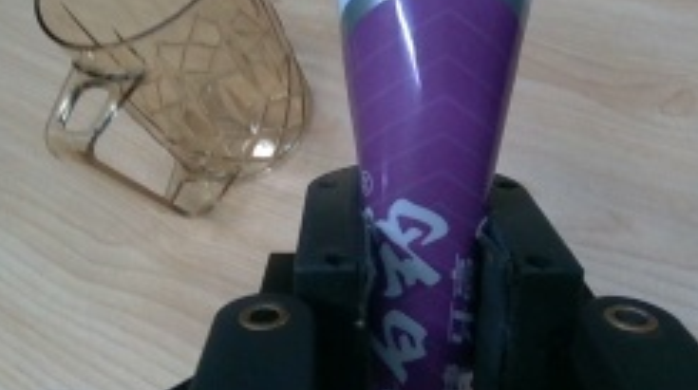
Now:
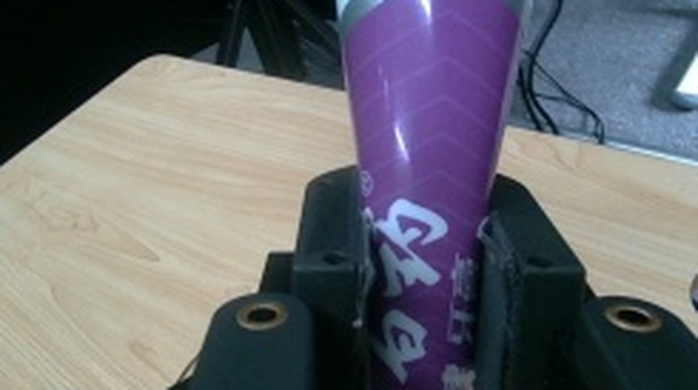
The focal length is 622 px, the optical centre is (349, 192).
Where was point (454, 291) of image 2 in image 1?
moved
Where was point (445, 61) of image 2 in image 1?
moved
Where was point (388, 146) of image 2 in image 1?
moved
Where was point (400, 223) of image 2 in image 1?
moved
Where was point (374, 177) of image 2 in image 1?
moved
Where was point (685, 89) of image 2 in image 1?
out of view
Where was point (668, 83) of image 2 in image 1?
out of view
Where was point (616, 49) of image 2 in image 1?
out of view
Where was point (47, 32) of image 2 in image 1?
out of view
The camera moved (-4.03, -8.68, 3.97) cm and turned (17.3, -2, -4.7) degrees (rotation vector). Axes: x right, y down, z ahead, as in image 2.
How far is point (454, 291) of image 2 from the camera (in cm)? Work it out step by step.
Match in image 1: it moved, so can't triangulate
Depth ~ 8.7 cm
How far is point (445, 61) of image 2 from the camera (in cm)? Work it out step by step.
Match in image 1: it moved, so can't triangulate
Depth ~ 7.8 cm
